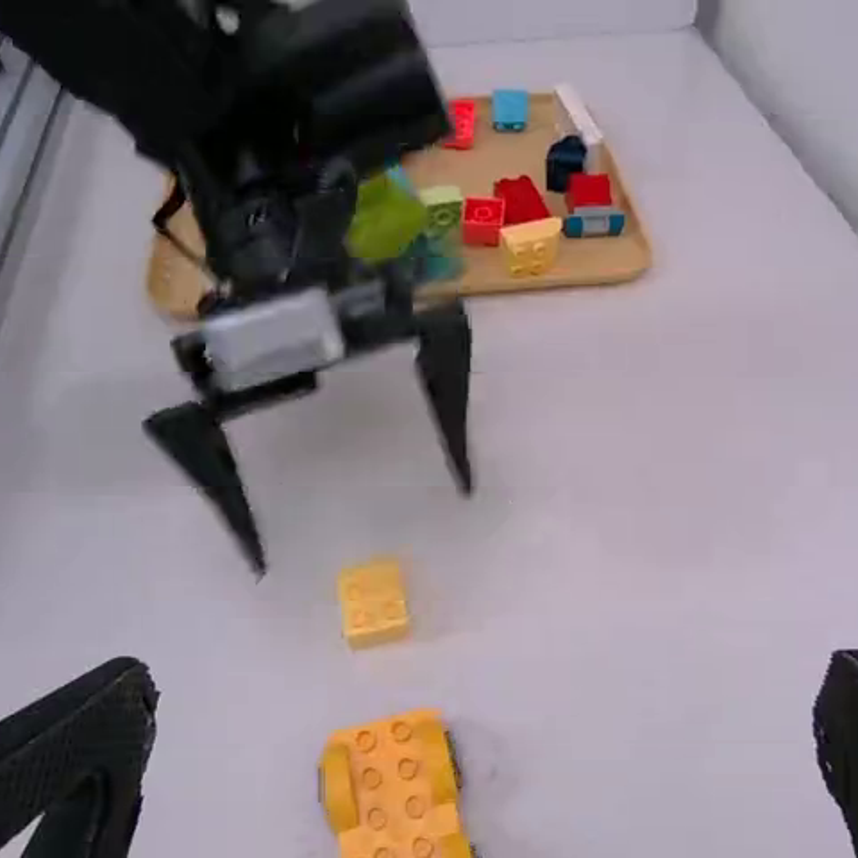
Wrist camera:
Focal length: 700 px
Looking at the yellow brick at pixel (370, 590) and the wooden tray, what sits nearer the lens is the yellow brick.
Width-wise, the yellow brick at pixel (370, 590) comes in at 3.2 centimeters.
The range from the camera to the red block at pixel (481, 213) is 54.3 centimeters.
